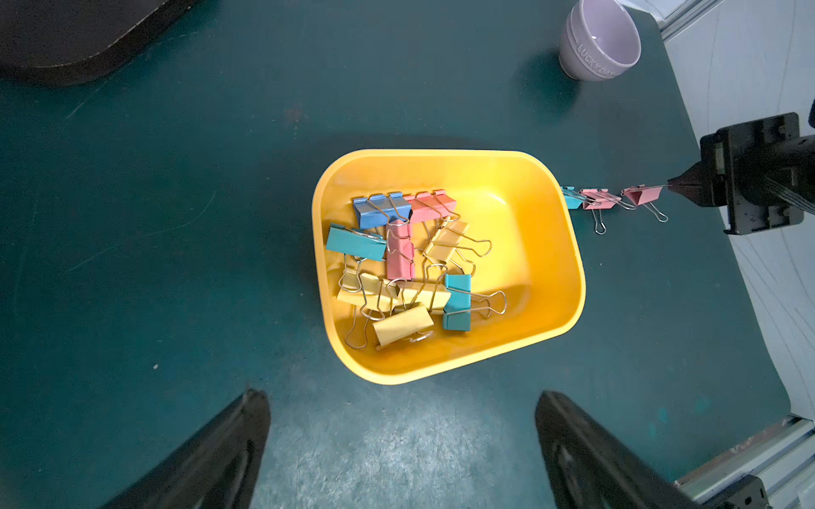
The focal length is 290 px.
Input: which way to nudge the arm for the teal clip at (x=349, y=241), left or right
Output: left
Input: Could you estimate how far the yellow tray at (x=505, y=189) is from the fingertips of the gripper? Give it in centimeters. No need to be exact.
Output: 27 centimeters
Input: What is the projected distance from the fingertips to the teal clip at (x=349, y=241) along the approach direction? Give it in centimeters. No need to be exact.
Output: 15 centimeters
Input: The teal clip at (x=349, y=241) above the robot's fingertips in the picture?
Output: yes
